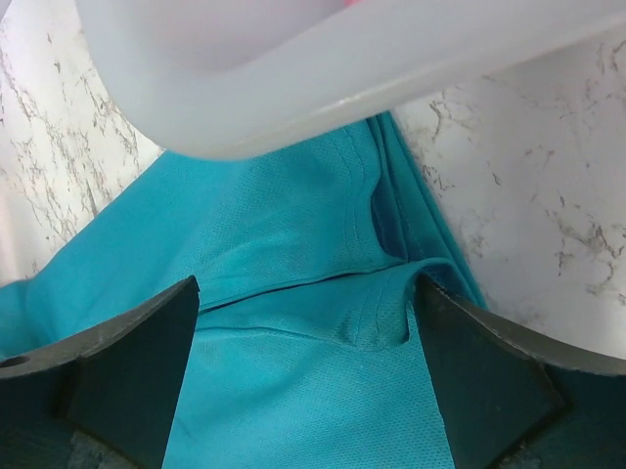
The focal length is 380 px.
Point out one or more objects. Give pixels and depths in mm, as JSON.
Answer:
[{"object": "white plastic basket", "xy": [293, 88], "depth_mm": 52}]

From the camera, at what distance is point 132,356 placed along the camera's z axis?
0.094m

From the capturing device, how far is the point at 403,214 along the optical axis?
0.491 ft

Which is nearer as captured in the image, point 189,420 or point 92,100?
point 189,420

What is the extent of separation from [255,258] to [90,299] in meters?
0.192

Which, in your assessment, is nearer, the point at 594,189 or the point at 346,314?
the point at 594,189

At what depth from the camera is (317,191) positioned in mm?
166

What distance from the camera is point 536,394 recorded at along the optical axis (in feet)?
0.231

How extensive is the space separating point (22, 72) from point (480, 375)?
0.437 meters

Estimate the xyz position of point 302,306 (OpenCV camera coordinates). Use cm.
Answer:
(-0.4, 3.2, 17.1)

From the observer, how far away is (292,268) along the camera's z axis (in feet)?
0.573

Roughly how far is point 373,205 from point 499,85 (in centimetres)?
6.1

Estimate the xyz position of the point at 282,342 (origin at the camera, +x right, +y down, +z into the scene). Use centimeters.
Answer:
(-1.4, 5.2, 18.5)

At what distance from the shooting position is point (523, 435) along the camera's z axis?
7.5cm

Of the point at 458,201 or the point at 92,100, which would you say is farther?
the point at 92,100

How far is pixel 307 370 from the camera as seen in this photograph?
0.181m

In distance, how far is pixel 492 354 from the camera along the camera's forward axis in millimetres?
87

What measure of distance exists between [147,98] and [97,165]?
0.261 metres
